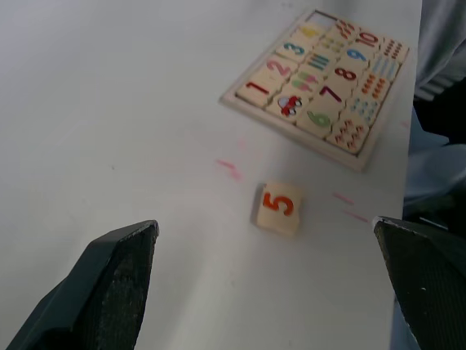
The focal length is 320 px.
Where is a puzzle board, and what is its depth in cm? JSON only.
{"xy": [324, 83], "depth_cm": 29.0}
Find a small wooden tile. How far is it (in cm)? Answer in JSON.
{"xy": [281, 199], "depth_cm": 21.9}
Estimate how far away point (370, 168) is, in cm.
25.2
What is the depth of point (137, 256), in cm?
8.4
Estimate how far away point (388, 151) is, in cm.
26.4
